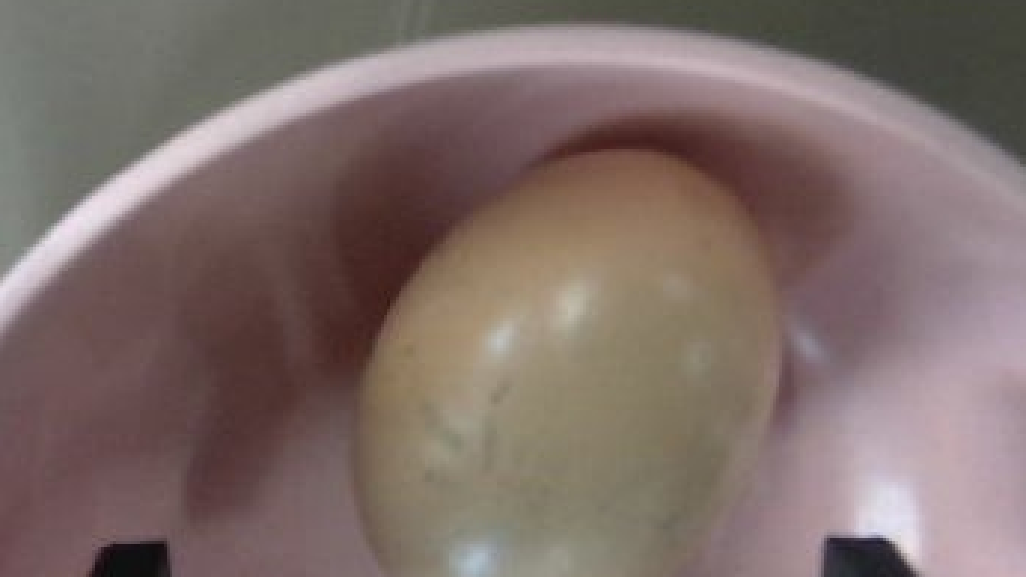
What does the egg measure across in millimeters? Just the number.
56
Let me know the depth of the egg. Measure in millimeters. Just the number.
146
